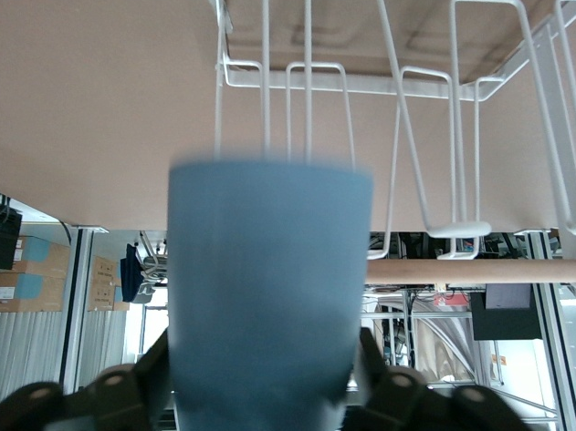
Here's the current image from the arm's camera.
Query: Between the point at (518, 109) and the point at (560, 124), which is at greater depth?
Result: The point at (518, 109).
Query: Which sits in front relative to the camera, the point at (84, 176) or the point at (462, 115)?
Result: The point at (462, 115).
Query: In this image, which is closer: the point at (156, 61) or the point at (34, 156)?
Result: The point at (156, 61).
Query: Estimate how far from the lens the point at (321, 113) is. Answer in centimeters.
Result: 36.0 cm.
